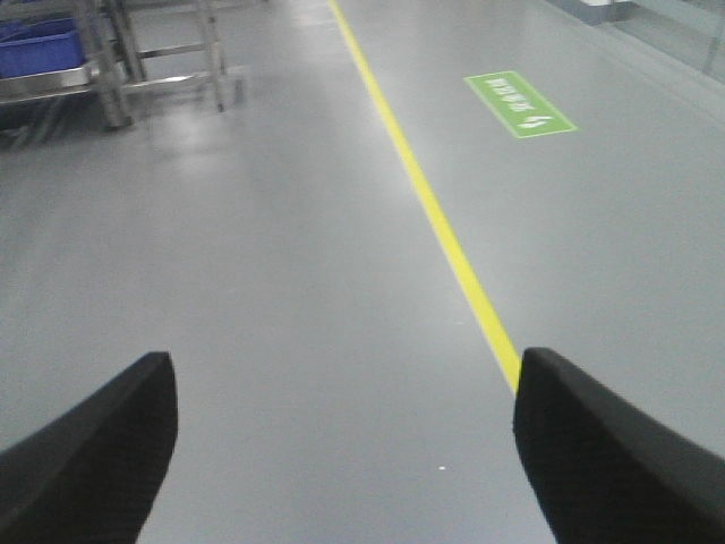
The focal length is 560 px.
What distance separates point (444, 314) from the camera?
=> Around 156.8 cm.
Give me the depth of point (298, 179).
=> Around 224.5 cm.
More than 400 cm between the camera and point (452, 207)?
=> No.
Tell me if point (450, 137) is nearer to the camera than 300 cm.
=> Yes.
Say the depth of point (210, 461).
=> Around 124.9 cm.
